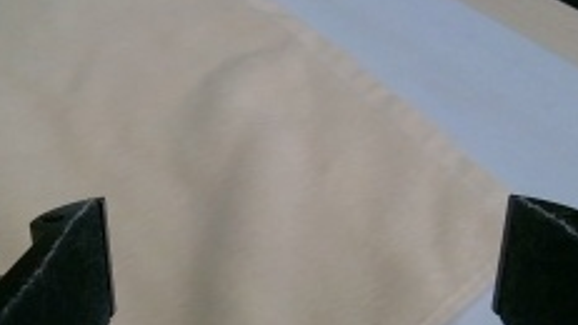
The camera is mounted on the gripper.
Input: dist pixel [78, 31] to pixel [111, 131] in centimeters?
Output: Approximately 8.8 centimeters.
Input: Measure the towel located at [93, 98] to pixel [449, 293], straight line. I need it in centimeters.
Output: My estimate is 19.9 centimeters.
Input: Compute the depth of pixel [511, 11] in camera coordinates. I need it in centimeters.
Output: Depth: 35.5 centimeters.
